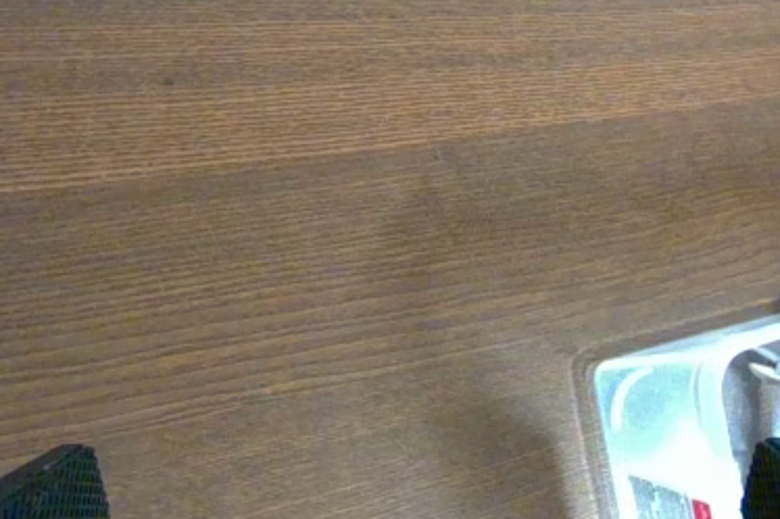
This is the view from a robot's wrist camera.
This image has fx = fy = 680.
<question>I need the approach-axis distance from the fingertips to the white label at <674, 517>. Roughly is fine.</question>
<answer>About 0.13 m along the axis.</answer>
